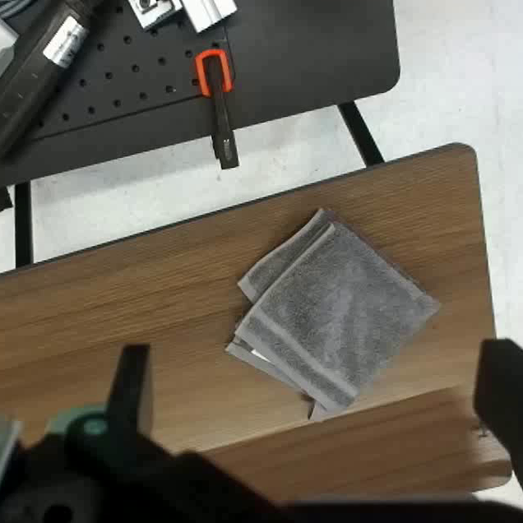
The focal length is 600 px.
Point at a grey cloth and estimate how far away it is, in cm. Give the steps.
Position in the image: (339, 312)
Edges: (268, 374), (377, 252)
Apparent span = √((377 − 268)² + (374 − 252)²) = 164 px
Actual span ≈ 18.7 cm
Depth = focal length × actual span ÷ apparent span = 600 × 18.7 ÷ 164 = 68.4 cm
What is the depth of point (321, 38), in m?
0.57
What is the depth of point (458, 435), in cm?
76.6
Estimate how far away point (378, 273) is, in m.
0.66
